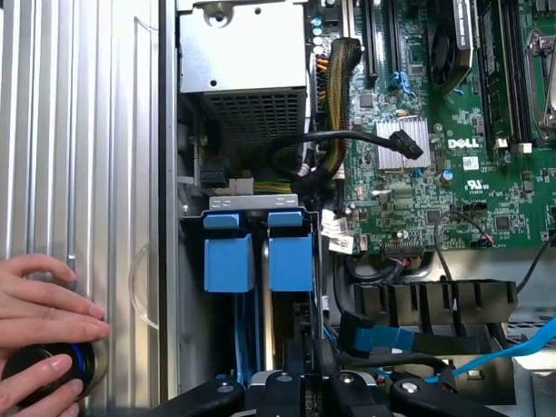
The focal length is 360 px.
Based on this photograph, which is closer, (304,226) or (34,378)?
(304,226)

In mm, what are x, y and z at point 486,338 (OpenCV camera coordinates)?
(131, 81, 219)

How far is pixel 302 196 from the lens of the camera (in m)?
0.252

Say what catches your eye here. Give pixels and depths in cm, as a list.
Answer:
- silver power supply (244, 57): 17.7 cm
- black round knob (65, 352): 29.5 cm

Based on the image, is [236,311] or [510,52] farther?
[510,52]

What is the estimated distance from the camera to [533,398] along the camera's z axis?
0.691 feet

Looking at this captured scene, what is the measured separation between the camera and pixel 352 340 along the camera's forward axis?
0.125m

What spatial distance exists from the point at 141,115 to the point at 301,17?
23.4cm

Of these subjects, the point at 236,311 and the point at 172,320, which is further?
the point at 236,311

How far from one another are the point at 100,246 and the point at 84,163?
3.33 inches

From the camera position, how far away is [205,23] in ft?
0.591

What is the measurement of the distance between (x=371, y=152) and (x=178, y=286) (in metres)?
0.214

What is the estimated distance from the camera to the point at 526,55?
1.035 ft

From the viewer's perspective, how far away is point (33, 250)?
0.348 m

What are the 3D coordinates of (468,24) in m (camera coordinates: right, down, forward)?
(0.134, -0.129, 0.250)

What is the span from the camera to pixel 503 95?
11.37 inches

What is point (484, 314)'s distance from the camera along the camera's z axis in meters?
0.223

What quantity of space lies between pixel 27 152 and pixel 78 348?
203 mm
